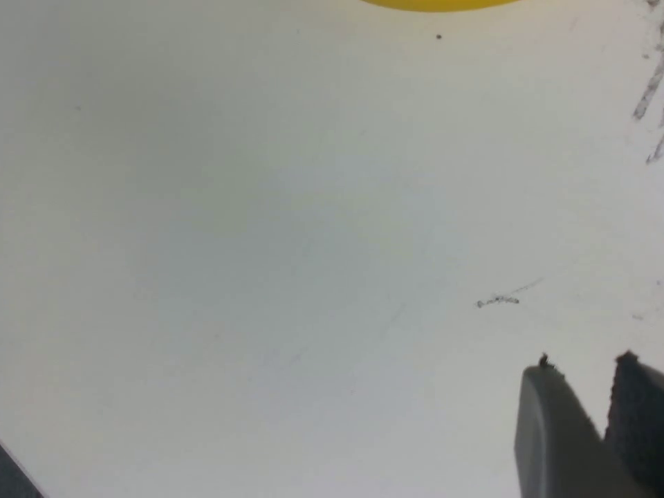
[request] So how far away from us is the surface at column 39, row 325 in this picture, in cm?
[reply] 27
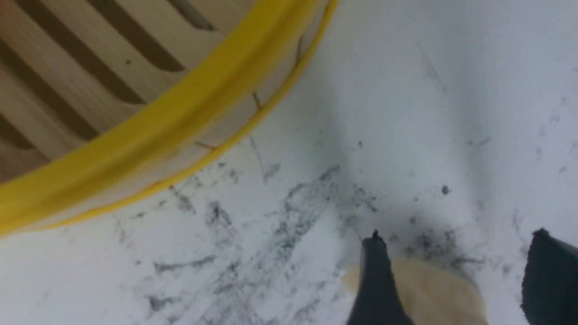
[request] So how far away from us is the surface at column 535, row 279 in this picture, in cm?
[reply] 12
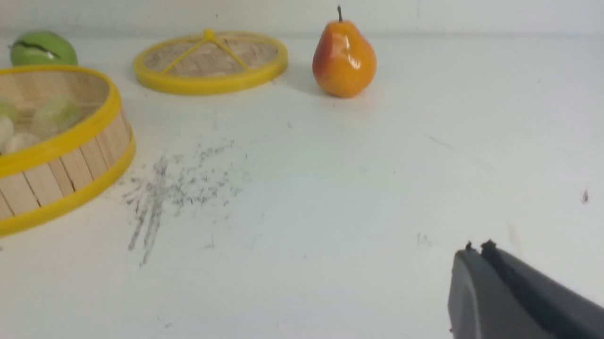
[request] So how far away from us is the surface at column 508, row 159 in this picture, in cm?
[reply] 38
